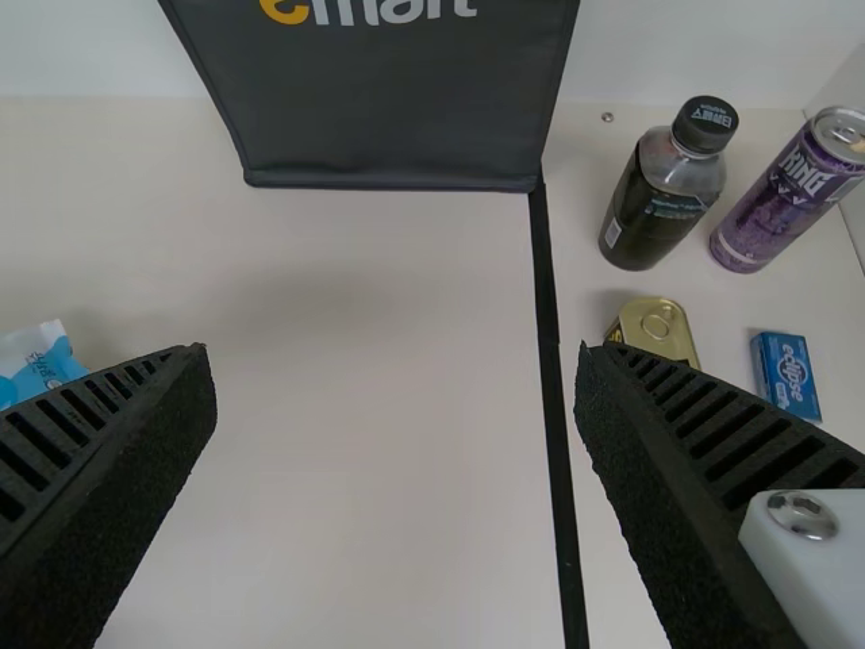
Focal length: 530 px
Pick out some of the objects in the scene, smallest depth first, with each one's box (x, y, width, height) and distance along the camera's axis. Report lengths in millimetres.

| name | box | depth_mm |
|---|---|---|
| purple beverage can | [710, 107, 155, 166] | 372 |
| dark plastic bottle | [599, 96, 140, 174] | 395 |
| black tape strip | [528, 172, 61, 477] | 427 |
| gold tin can | [606, 297, 94, 72] | 431 |
| black emart bag | [159, 0, 419, 192] | 437 |
| small blue box | [751, 333, 71, 90] | 442 |

